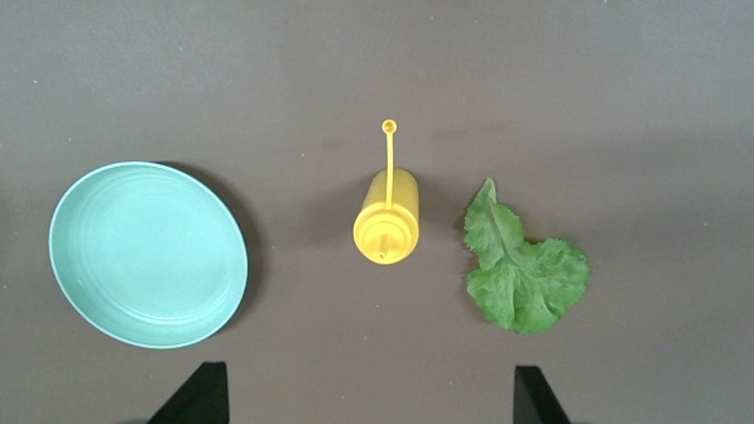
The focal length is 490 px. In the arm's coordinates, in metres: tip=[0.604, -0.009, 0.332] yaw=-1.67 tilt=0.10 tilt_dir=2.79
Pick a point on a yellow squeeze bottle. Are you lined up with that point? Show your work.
Yellow squeeze bottle: pixel (385, 227)
Spot straight below the gripper: (395, 231)
Error right in the picture ~ -0.006 m
Error up in the picture ~ 0.002 m
Picture right, in the arm's axes = (cos(yaw), sin(yaw)) = (cos(-1.67), sin(-1.67)) = (-0.099, -0.995)
Picture up, in the arm's axes = (-sin(yaw), cos(yaw)) = (0.995, -0.099)
Move = error right * picture right + error up * picture up = -0.006 * (-0.099, -0.995) + 0.002 * (0.995, -0.099) = (0.003, 0.006) m
Goal = tip + move = (0.604, -0.009) + (0.003, 0.006) = (0.607, -0.003) m
Distance to move = sqrt(0.003**2 + 0.006**2) = 0.007 m
Lined up (within 0.02 m)? 0.007 < 0.02, so yes
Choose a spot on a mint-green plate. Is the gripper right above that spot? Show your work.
Mint-green plate: pixel (149, 253)
Spot straight below the gripper: (395, 231)
Error right in the picture ~ -0.260 m
Error up in the picture ~ -0.065 m
Picture right, in the arm's axes = (cos(yaw), sin(yaw)) = (cos(-1.67), sin(-1.67)) = (-0.099, -0.995)
Picture up, in the arm's axes = (-sin(yaw), cos(yaw)) = (0.995, -0.099)
Move = error right * picture right + error up * picture up = -0.260 * (-0.099, -0.995) + (-0.065) * (0.995, -0.099) = (-0.039, 0.265) m
Goal = tip + move = (0.604, -0.009) + (-0.039, 0.265) = (0.565, 0.256) m
Distance to move = sqrt((-0.039)**2 + 0.265**2) = 0.268 m
Lined up (within 0.02 m)? 0.268 >= 0.02, so no
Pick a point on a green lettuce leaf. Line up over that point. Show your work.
Green lettuce leaf: pixel (526, 284)
Spot straight below the gripper: (395, 231)
Error right in the picture ~ 0.127 m
Error up in the picture ~ -0.098 m
Picture right, in the arm's axes = (cos(yaw), sin(yaw)) = (cos(-1.67), sin(-1.67)) = (-0.099, -0.995)
Picture up, in the arm's axes = (-sin(yaw), cos(yaw)) = (0.995, -0.099)
Move = error right * picture right + error up * picture up = 0.127 * (-0.099, -0.995) + (-0.098) * (0.995, -0.099) = (-0.110, -0.117) m
Goal = tip + move = (0.604, -0.009) + (-0.110, -0.117) = (0.494, -0.126) m
Distance to move = sqrt((-0.110)**2 + (-0.117)**2) = 0.161 m
Lined up to begin with (within 0.02 m)? 0.161 >= 0.02, so no
